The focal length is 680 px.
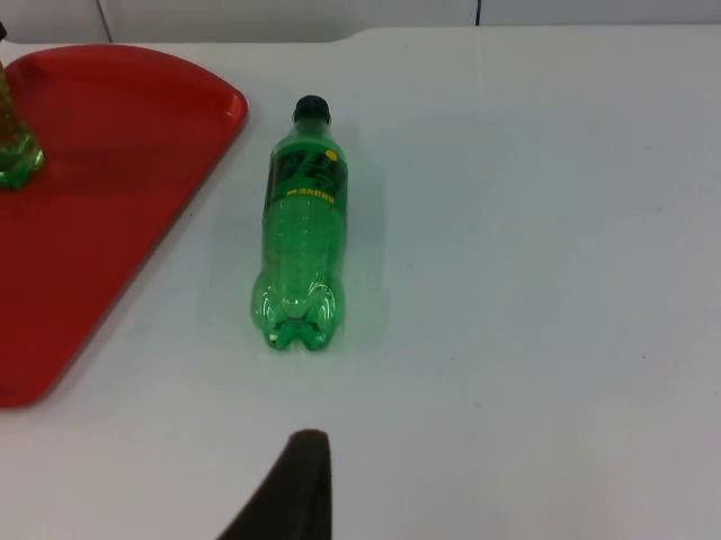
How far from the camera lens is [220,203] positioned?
0.565m

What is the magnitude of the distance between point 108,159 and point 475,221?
32.0 centimetres

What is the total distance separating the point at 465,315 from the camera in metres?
0.484

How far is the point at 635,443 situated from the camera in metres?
0.418

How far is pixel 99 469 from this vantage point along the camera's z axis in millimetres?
418

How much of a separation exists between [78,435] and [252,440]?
110mm

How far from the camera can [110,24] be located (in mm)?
744

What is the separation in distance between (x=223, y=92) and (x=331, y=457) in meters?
0.368

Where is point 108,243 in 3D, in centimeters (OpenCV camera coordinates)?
(-19.3, -3.6, 53.3)

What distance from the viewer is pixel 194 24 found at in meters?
0.740

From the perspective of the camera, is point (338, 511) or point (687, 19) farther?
point (687, 19)

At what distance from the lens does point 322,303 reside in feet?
1.461

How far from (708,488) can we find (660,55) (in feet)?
1.493

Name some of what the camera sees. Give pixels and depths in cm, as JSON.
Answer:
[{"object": "red tray", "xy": [103, 191], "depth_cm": 57.4}]

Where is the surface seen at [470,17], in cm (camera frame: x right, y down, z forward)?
(11.5, -28.3, 71.8)

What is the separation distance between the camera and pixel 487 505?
0.397 meters

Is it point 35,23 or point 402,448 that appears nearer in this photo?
point 402,448
